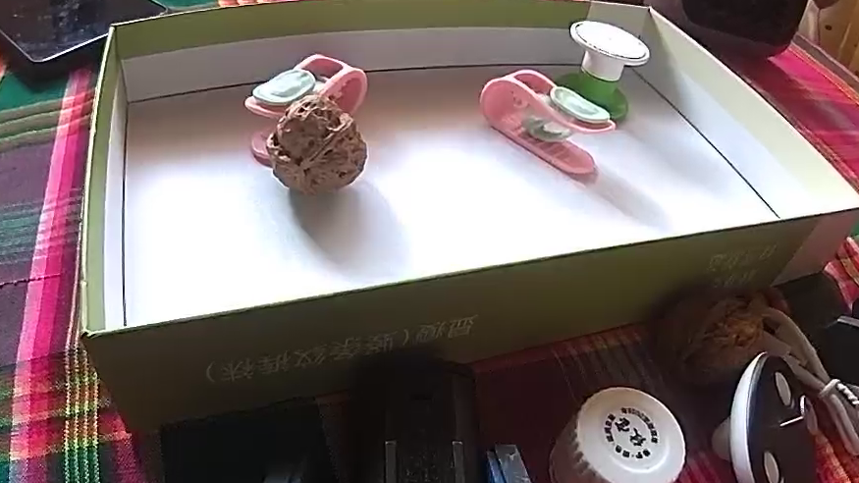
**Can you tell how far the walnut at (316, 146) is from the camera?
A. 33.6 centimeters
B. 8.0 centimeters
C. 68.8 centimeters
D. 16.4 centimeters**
D. 16.4 centimeters

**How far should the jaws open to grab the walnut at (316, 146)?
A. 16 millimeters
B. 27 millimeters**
B. 27 millimeters

